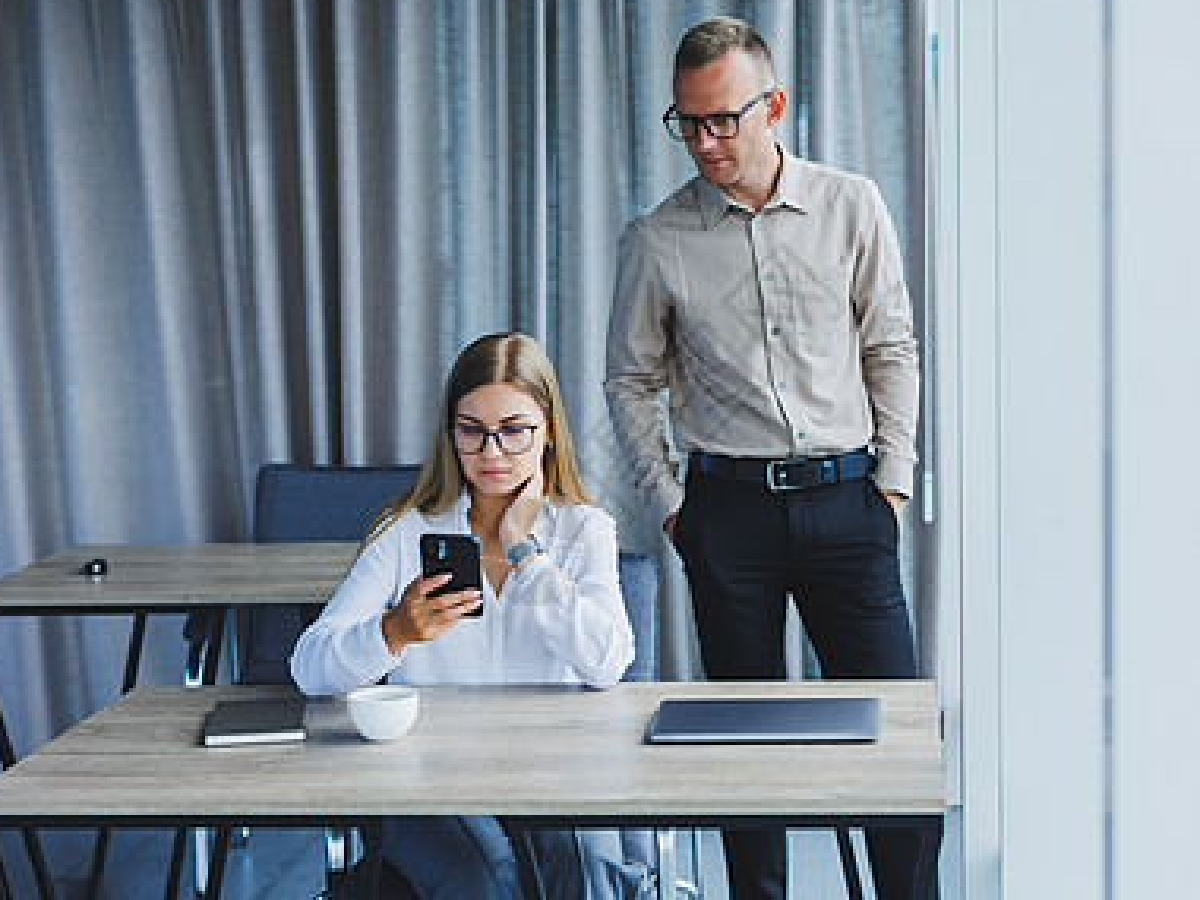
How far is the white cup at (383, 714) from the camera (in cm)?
201.0
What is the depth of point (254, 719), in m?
2.093
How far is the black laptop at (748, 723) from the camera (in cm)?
203.7
